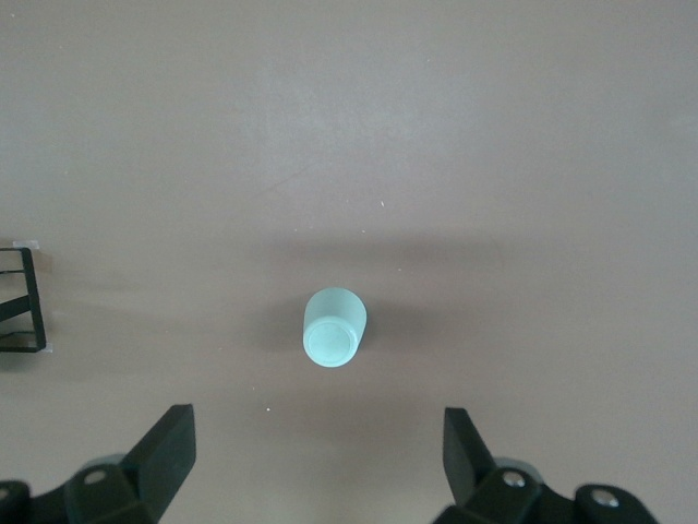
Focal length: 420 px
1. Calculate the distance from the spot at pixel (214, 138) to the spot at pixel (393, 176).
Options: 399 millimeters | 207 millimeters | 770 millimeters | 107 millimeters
207 millimeters
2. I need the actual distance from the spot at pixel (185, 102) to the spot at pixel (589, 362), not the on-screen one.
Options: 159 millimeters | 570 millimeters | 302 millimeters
570 millimeters
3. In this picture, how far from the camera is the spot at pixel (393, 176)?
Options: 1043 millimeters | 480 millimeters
480 millimeters
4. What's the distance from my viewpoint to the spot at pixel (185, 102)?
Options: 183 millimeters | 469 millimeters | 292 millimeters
469 millimeters
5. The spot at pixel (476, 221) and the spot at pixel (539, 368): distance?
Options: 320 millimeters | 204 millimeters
204 millimeters
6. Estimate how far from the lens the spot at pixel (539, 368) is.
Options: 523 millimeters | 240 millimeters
523 millimeters
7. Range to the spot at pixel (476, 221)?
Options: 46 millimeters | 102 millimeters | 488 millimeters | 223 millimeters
488 millimeters
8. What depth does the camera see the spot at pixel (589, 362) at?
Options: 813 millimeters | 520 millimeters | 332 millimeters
520 millimeters
